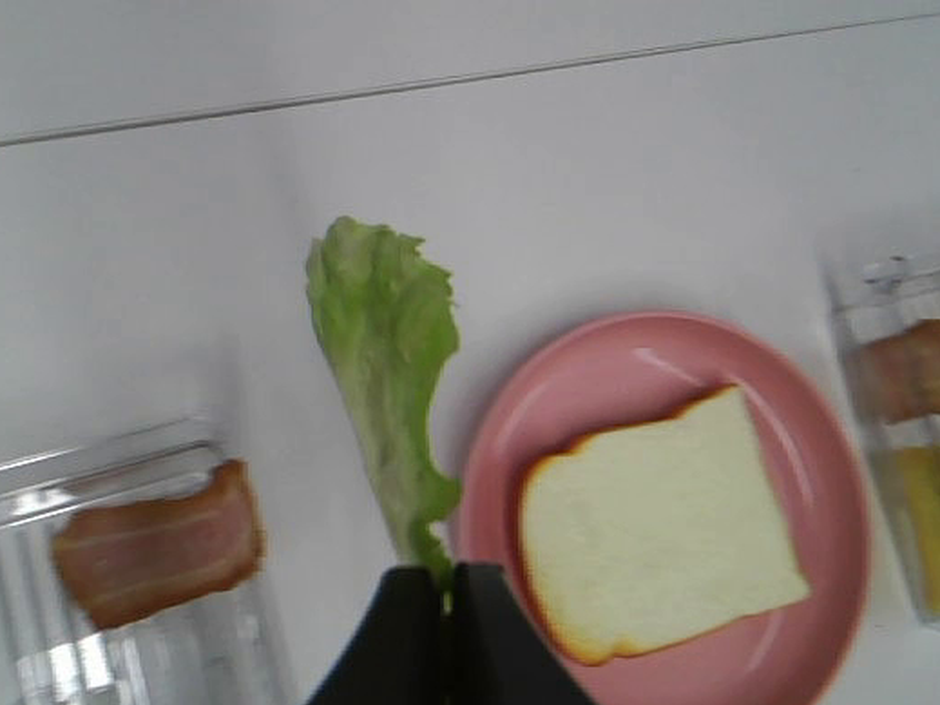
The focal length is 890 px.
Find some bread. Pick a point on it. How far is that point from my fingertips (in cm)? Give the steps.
Where the fingertips would meet: at (435, 630), depth ≈ 12.1 cm
Bread: at (654, 535), depth ≈ 40.9 cm
Ahead = object depth − fingertip depth = 40.9 − 12.1 = 28.8 cm
Right of the fingertips ≈ 10.0 cm
Down from the fingertips ≈ 3.2 cm
Total distance = √(ahead² + right² + down²) = √(28.8² + 10.0² + 3.2²) = 30.7 cm
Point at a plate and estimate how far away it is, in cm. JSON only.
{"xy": [703, 702], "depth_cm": 42.2}
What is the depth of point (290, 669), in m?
0.387
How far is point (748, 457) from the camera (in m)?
0.431
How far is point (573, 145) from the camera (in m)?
0.468
